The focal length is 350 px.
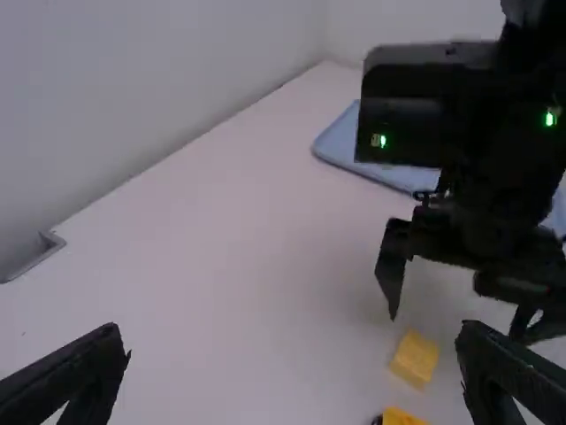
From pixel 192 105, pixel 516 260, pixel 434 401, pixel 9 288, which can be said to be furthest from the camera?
pixel 192 105

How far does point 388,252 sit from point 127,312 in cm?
23.8

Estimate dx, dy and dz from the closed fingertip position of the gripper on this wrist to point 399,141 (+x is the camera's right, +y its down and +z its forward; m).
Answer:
(0.061, -0.077, 0.100)

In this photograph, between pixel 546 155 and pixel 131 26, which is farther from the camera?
pixel 131 26

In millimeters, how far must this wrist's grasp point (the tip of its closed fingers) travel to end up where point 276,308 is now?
250

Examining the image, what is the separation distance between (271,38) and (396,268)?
561mm

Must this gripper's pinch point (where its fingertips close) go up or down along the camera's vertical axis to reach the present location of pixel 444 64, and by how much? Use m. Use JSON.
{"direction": "up", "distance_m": 0.111}

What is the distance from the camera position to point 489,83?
0.169 m

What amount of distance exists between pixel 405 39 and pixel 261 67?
37.0 centimetres

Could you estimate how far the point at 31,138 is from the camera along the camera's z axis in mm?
340

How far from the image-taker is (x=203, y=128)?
583 mm

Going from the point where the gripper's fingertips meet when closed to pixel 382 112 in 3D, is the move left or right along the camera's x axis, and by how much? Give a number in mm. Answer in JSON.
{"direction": "right", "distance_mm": 50}

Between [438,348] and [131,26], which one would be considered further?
[131,26]

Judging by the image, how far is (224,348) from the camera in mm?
301

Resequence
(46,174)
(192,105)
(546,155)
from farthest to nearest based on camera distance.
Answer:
1. (192,105)
2. (46,174)
3. (546,155)

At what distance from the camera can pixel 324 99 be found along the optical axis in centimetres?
72.3

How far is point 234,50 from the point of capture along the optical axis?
0.577 meters

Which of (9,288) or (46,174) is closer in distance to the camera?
(9,288)

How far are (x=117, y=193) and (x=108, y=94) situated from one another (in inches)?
4.65

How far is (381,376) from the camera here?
0.301 meters

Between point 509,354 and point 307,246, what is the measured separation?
1.093 feet

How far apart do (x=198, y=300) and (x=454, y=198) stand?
0.242 m

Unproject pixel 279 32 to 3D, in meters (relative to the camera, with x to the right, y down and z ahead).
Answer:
(-0.023, -0.361, 0.675)

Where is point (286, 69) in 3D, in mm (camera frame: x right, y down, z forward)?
(-8, -325, 766)

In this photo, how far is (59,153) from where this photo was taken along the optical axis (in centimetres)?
37.3

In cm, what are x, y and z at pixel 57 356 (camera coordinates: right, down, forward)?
(-4.9, 3.0, 7.2)

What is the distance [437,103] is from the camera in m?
0.182
